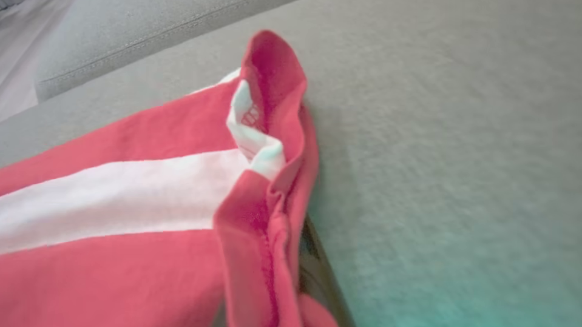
Of the spot at pixel (x=145, y=17) and the spot at pixel (x=442, y=210), the one farther from the camera is the spot at pixel (x=145, y=17).
Of the spot at pixel (x=352, y=247) and the spot at pixel (x=402, y=85), the one with the larger depth is the spot at pixel (x=402, y=85).
The range from the camera to the spot at pixel (x=499, y=163) is 0.098 m.
The depth of the spot at pixel (x=144, y=203) is 0.111 m.
Looking through the camera, the spot at pixel (x=439, y=55) is about 0.142 m away.
A straight line from the spot at pixel (x=499, y=163) to the spot at pixel (x=402, y=85) would be 0.052 m long.
